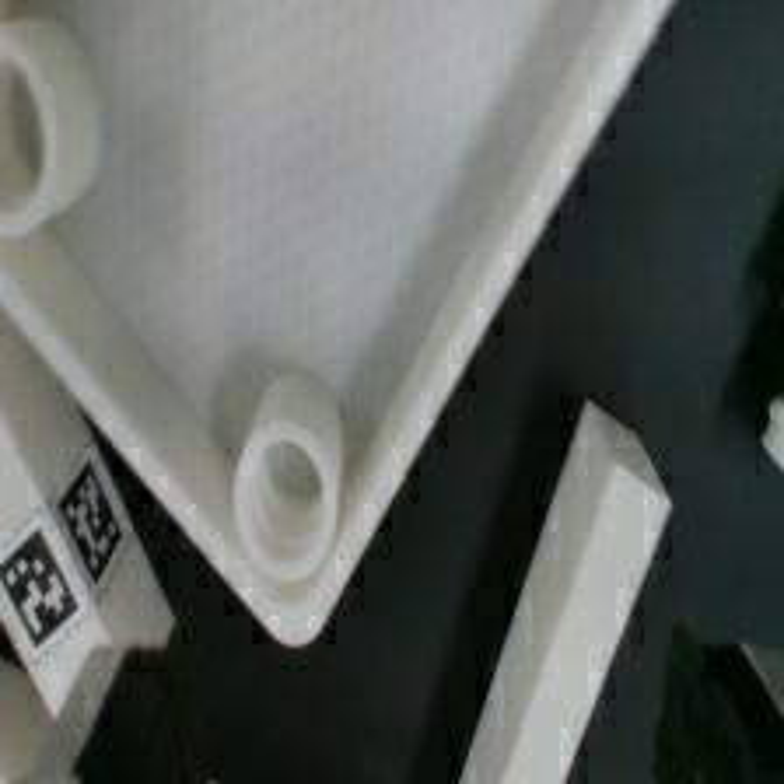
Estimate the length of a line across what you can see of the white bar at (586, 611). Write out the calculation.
True span ≈ 3.8 cm
Endpoints: (524, 591), (624, 624)
Apparent span = sqrt((624 - 524)^2 + (624 - 591)^2) = 105 px
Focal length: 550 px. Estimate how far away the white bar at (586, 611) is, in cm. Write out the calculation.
Distance from the camera = focal length * true span / apparent span = 550 * 3.8 / 105 = 19.9 cm
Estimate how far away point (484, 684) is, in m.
0.228
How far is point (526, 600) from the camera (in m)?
0.215
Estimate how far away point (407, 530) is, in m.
0.214
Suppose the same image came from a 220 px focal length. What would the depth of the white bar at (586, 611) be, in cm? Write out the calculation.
Distance from the camera = focal length * true span / apparent span = 220 * 3.8 / 105 = 8.0 cm
